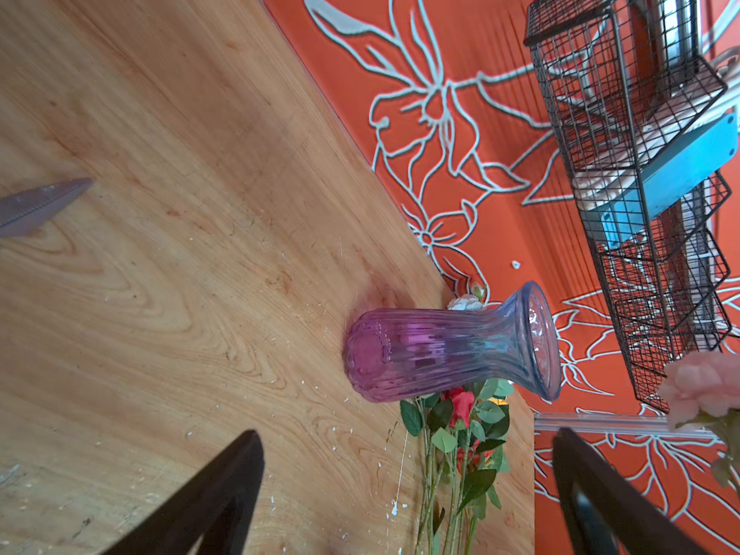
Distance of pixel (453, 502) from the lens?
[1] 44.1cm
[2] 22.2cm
[1]

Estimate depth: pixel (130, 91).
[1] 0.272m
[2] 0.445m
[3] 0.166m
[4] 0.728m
[1]

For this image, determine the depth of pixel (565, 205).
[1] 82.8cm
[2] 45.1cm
[2]

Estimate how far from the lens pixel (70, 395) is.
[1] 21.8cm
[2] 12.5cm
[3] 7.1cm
[1]

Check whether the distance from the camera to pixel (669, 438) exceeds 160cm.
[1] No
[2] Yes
[1]

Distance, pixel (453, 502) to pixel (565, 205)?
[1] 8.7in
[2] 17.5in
[2]

